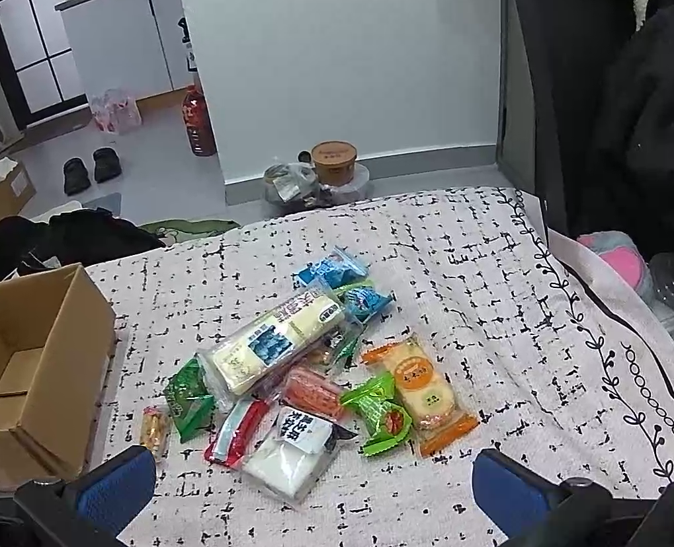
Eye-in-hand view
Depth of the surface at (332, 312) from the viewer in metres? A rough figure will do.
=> 0.41 meters
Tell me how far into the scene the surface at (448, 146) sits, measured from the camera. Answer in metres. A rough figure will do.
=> 1.60 meters
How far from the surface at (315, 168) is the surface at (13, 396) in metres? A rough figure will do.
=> 1.13 meters
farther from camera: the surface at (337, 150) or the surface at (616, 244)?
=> the surface at (337, 150)
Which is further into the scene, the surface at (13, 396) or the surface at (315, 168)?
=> the surface at (315, 168)
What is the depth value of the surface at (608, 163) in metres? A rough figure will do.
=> 0.44 meters
